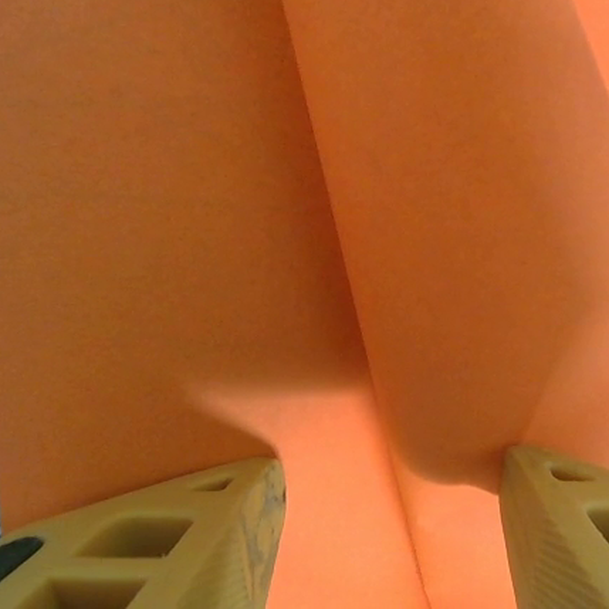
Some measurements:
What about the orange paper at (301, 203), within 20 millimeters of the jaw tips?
no
